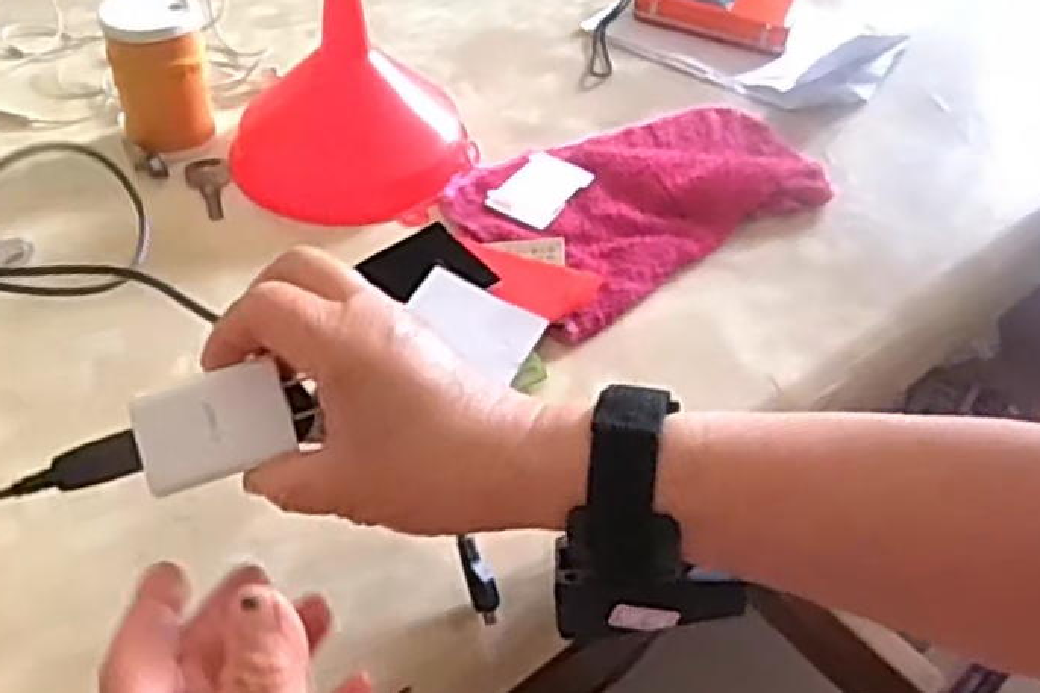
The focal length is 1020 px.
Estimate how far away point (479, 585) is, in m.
0.389
